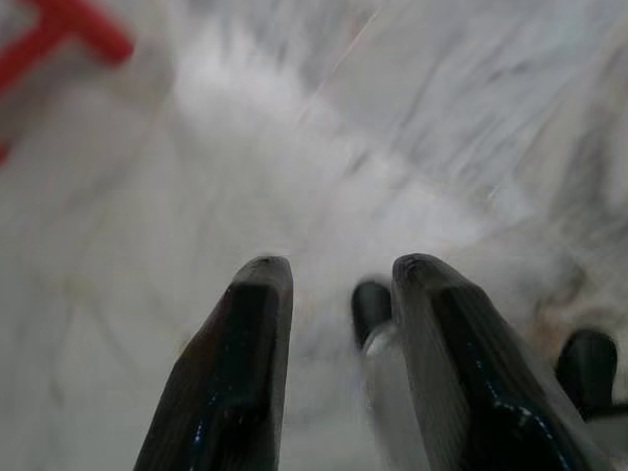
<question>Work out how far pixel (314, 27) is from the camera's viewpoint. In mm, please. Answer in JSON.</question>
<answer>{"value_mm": 717}</answer>
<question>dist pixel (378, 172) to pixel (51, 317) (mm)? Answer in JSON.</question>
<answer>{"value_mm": 675}</answer>
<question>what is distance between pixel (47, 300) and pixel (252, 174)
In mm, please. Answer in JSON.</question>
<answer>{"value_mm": 486}</answer>
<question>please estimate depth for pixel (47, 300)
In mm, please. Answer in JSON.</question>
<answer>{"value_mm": 810}</answer>
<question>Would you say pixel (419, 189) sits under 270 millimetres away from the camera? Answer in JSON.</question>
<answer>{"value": false}</answer>
